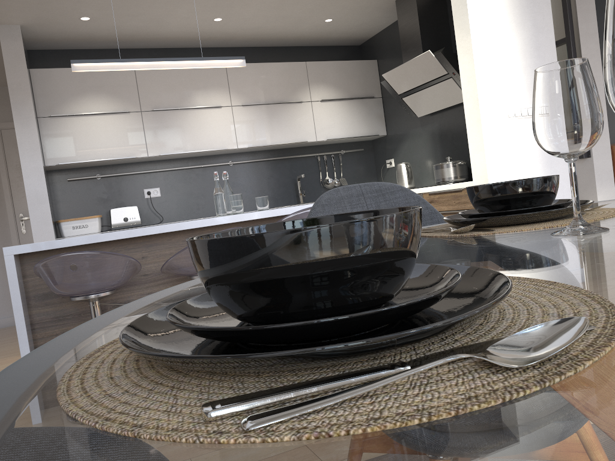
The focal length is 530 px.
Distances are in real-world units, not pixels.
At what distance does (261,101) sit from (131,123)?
1.22m

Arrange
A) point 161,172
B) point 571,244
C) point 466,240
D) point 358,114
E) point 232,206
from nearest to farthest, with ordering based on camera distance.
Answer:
point 571,244 → point 466,240 → point 232,206 → point 161,172 → point 358,114

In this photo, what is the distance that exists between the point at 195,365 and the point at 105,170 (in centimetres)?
496

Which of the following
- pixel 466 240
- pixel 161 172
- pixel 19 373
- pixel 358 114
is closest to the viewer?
pixel 19 373

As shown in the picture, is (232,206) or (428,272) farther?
(232,206)

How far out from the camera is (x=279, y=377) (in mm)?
273

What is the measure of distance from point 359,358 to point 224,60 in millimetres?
3226

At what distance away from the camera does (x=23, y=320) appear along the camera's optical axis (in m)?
2.46

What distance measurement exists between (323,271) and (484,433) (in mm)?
128

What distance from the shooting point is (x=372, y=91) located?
558 cm

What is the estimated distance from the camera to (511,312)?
34cm

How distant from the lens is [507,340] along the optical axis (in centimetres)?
26

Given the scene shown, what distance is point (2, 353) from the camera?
4273 millimetres

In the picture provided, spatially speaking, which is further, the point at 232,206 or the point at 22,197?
the point at 22,197

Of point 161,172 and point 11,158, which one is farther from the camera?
point 11,158

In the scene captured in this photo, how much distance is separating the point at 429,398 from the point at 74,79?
487 cm

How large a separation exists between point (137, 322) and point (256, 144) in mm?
4805

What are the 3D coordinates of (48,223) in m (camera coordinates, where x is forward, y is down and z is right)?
(4.12, -0.05, -2.01)

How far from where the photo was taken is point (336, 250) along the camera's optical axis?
0.29 m

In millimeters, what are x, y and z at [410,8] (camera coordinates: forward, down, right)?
(4480, -1867, 866)

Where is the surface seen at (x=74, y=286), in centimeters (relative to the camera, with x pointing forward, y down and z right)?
(238, 25, -104)

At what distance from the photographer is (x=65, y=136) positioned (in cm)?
443

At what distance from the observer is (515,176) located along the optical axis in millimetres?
3627
